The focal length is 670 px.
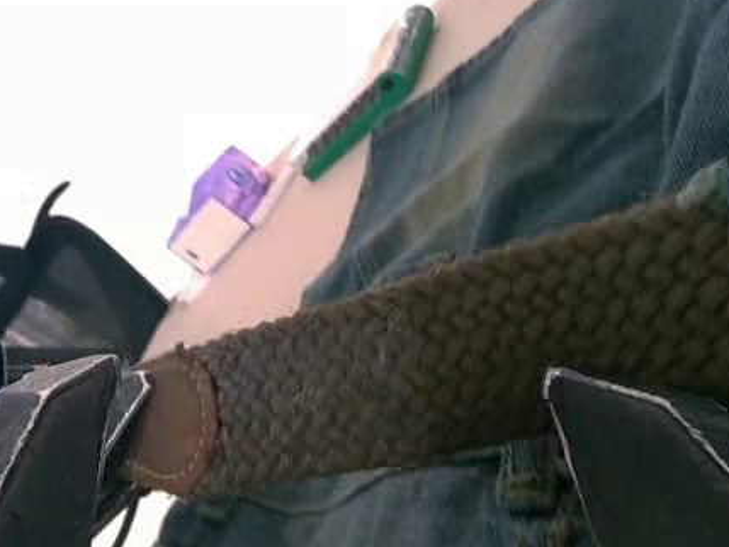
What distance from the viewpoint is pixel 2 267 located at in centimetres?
100.7

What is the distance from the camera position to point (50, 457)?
7.1 centimetres

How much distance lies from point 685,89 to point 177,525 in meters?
0.23

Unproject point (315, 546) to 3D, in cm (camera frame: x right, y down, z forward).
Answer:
(-1.6, 8.7, 20.8)

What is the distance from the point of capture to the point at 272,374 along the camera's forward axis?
0.12 metres

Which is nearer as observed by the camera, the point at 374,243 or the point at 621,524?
the point at 621,524

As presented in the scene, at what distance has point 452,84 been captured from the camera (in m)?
0.44

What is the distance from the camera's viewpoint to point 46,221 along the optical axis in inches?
37.81

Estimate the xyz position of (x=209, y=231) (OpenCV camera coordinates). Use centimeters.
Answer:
(-17.1, -4.6, 72.8)

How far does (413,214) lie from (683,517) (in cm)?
25.2

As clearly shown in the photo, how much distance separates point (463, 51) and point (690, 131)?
32.6cm

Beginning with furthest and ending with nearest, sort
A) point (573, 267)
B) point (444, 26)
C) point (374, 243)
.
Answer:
point (444, 26)
point (374, 243)
point (573, 267)

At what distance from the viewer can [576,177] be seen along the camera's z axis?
22.7 cm

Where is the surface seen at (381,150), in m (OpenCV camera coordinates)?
(0.011, -0.085, 0.469)

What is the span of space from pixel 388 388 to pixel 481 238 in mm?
142

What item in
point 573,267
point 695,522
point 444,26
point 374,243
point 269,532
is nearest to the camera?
point 695,522

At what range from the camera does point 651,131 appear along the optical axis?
0.696 ft

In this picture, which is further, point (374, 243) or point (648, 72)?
point (374, 243)

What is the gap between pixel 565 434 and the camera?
0.335ft

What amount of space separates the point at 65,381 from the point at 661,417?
0.07 metres

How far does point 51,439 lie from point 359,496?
13.9cm

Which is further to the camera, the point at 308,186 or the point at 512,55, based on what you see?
the point at 308,186

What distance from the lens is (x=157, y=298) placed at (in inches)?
39.11
